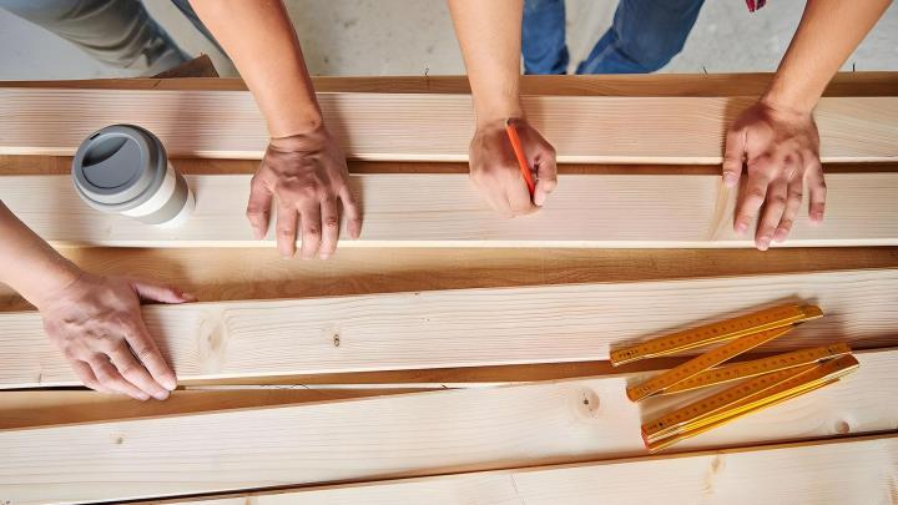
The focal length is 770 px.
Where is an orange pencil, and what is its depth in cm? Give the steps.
Position in the image: (520, 156)
Opposite edges: (506, 120), (531, 197)
Apparent span = √((531 − 506)² + (197 − 120)²) = 81 px
True span ≈ 8.4 cm
Distance = focal length × true span / apparent span = 770 × 8.4 / 81 = 79.9 cm
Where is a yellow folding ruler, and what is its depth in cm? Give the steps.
Position in the image: (751, 374)
Opposite edges: (629, 397), (848, 347)
Apparent span = √((848 − 629)² + (397 − 347)²) = 225 px
True span ≈ 23.4 cm
Distance = focal length × true span / apparent span = 770 × 23.4 / 225 = 80.1 cm
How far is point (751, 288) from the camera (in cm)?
83.0
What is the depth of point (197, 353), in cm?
81.2
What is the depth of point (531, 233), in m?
0.839
